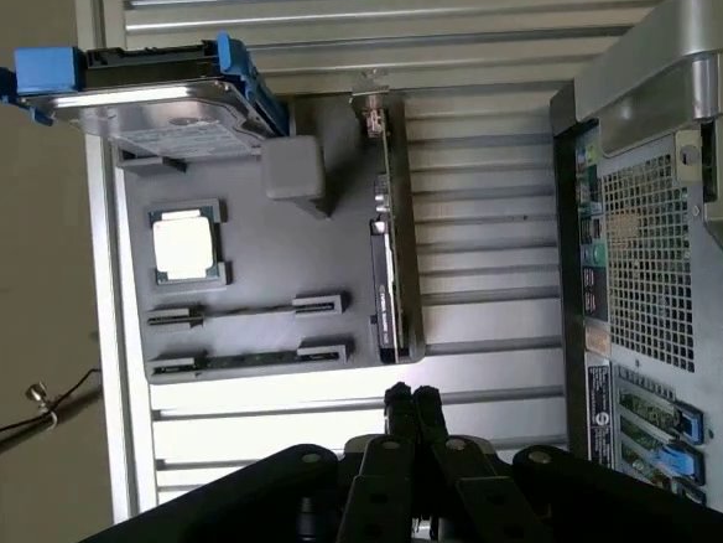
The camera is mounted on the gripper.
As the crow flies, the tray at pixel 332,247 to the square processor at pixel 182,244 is 0.109 m.
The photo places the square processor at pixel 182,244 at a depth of 0.359 m.
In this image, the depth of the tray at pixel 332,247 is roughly 0.367 m.
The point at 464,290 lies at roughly 0.376 m from the camera.
